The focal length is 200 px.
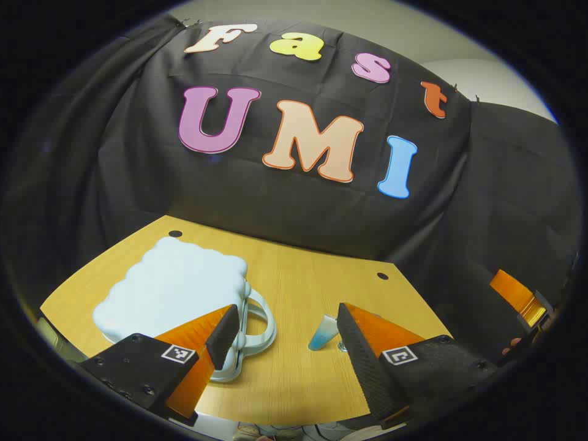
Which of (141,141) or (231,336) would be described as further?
(141,141)

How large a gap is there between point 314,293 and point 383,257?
0.529 m

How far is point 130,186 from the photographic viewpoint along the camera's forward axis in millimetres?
623

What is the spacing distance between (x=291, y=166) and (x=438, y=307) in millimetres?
934

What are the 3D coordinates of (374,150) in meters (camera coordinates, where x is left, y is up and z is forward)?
(-0.312, 0.310, 0.671)

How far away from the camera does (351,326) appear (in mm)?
107

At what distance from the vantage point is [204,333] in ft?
0.288

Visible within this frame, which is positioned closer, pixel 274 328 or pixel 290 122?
pixel 274 328

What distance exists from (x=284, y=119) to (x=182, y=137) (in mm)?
370

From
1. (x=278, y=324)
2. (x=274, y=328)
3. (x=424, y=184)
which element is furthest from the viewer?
(x=424, y=184)

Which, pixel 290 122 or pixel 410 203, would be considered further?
pixel 410 203

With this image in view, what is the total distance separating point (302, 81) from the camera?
1.714 feet

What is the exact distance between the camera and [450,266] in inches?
25.43

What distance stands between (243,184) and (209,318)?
2.047 ft

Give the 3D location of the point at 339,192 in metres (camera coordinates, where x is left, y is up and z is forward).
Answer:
(-0.173, 0.123, 0.723)

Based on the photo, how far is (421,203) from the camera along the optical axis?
774 mm

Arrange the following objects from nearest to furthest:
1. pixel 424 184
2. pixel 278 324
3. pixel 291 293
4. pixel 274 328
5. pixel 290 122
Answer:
pixel 274 328, pixel 278 324, pixel 291 293, pixel 290 122, pixel 424 184

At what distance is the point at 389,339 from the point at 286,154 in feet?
2.139

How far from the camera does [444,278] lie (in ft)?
2.172

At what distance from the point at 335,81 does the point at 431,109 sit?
0.513 m

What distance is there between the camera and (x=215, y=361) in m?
0.075

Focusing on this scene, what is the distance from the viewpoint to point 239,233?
775 mm

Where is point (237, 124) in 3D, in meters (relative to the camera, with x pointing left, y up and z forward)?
(0.184, 0.362, 0.561)
